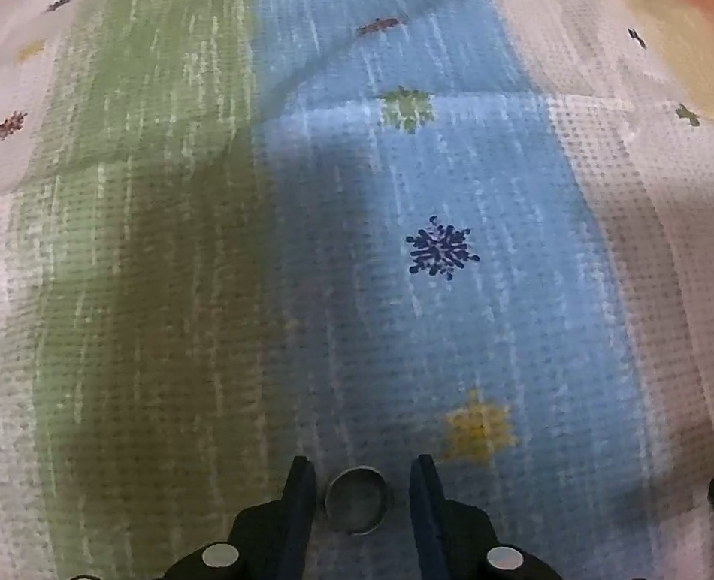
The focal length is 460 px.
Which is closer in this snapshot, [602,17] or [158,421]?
[158,421]

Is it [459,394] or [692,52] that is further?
[692,52]

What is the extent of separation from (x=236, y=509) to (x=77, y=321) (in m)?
0.08

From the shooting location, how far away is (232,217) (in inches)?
6.01

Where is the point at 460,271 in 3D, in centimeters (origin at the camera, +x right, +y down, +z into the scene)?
(3.3, -0.6, 14.5)

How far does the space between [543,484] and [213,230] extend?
13.3cm

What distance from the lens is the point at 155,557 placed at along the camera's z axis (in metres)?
0.11

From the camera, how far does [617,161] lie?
0.530 feet

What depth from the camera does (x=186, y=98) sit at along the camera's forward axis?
17.4 cm

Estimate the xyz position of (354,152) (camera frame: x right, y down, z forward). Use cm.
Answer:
(-0.1, -5.0, 16.1)

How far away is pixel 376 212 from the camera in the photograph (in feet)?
0.50

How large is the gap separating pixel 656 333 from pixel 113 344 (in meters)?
0.18

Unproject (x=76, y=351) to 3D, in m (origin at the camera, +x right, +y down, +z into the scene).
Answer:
(-0.093, 0.017, 0.132)

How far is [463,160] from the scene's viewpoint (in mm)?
161

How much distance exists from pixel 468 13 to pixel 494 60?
0.04m

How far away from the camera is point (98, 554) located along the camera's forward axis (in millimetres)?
106

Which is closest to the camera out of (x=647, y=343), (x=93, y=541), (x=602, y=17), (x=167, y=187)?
(x=93, y=541)

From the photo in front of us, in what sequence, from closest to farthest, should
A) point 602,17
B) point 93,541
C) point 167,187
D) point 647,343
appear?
point 93,541, point 647,343, point 167,187, point 602,17

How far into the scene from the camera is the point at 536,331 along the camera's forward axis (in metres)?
0.14

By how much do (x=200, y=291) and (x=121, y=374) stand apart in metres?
0.04

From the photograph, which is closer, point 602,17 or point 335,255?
point 335,255

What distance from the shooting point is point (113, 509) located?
11.3 centimetres

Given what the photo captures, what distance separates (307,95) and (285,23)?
2.24 inches
